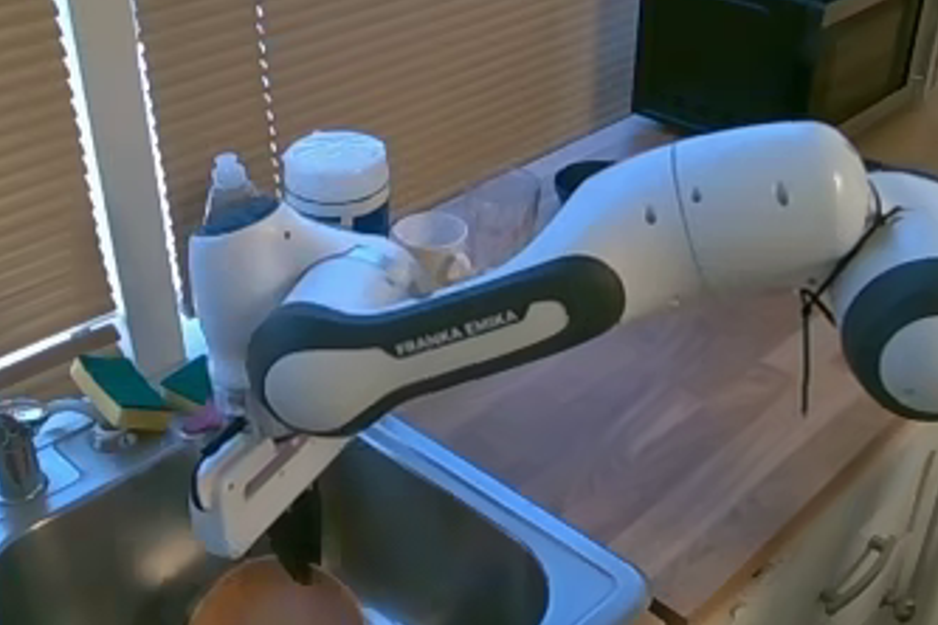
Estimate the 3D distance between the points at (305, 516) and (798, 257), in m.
0.48
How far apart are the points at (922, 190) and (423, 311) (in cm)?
34.2
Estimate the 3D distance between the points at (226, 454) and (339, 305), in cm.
18.4
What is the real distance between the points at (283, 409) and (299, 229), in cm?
14.6
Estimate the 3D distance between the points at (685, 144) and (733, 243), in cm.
7.7
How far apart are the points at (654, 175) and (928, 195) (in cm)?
18.2
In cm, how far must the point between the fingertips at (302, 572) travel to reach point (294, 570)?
1.5
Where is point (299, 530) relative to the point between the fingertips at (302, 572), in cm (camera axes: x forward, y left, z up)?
-3.6, -0.2, 4.6
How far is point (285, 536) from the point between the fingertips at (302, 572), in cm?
6.0
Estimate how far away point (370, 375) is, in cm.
74.5
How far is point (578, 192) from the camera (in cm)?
76.5
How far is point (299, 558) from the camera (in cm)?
97.2
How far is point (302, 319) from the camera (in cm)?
75.2
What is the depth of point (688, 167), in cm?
72.9
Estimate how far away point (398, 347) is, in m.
0.74
